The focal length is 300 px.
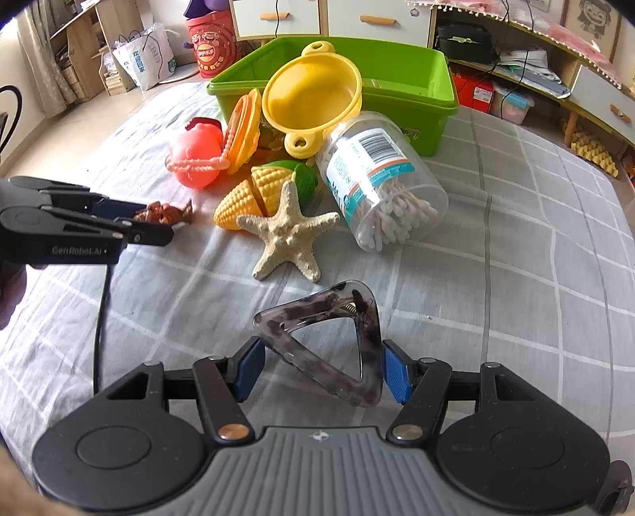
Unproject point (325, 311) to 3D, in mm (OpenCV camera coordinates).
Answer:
(2, 16, 129)

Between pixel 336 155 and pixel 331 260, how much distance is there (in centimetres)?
7.1

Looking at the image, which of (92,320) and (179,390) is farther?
(92,320)

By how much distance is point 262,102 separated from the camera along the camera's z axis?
20.0 centimetres

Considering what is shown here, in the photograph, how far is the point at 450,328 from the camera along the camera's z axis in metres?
0.174

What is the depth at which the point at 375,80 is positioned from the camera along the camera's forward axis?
36.2cm

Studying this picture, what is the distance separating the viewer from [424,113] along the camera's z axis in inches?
8.58

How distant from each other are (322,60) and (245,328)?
0.694 feet

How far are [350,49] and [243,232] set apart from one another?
1.079 feet

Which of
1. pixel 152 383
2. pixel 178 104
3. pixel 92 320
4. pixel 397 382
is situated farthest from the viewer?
pixel 178 104

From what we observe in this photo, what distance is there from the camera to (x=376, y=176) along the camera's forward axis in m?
0.158

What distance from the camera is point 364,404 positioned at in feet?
0.387

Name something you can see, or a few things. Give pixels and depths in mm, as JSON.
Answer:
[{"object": "green rectangular plastic bin", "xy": [421, 76], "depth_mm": 335}, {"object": "yellow plastic toy pot", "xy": [314, 95], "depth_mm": 216}, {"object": "pale dried starfish", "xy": [288, 232], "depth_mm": 189}]

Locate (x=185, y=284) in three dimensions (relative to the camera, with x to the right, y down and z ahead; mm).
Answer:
(-98, 7, 201)

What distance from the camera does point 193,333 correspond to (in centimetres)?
18.1

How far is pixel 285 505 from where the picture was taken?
0.121ft

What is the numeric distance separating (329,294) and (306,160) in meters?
0.137
